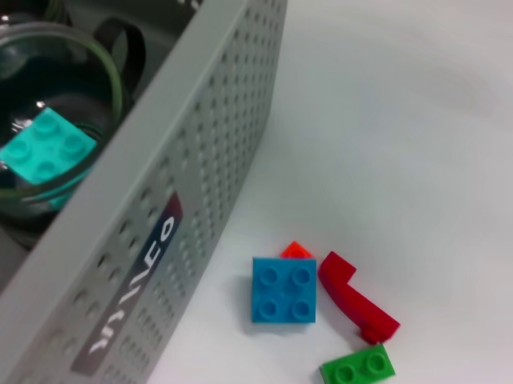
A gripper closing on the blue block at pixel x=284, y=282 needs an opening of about 3.0 cm.
